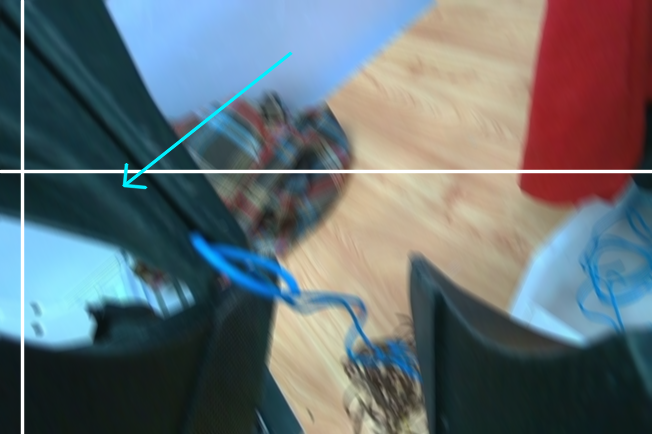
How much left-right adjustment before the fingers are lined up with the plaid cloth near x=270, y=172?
Left: 0.106 m
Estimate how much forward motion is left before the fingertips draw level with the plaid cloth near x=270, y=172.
0.267 m
